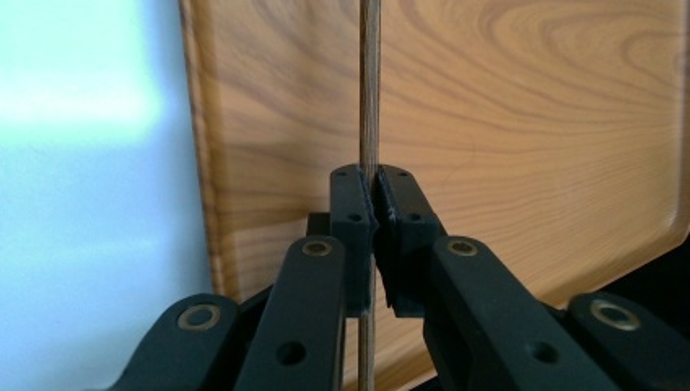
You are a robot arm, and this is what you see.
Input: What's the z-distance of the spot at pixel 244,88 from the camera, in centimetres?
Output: The depth is 10.6 cm.
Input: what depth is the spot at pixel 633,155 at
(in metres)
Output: Depth: 0.252 m.
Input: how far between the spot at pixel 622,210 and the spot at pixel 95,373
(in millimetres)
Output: It comes to 307 mm.
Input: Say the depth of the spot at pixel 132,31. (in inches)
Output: Close to 3.7 in.
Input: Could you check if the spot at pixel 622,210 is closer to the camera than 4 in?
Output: no
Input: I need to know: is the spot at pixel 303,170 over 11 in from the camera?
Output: no
